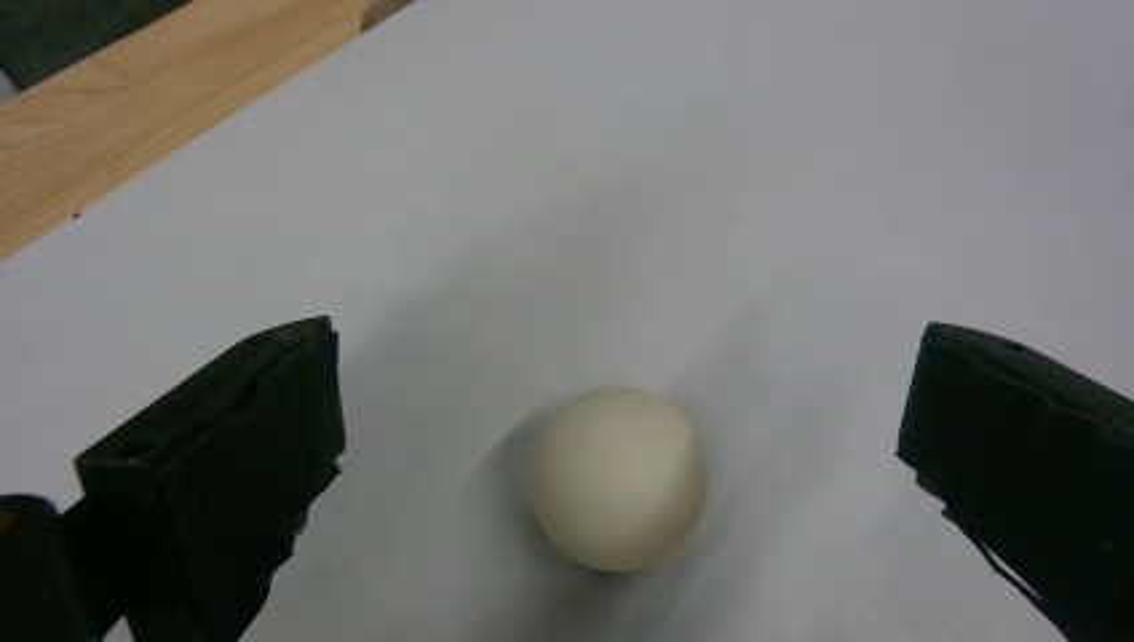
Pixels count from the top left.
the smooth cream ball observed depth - 4 inches.
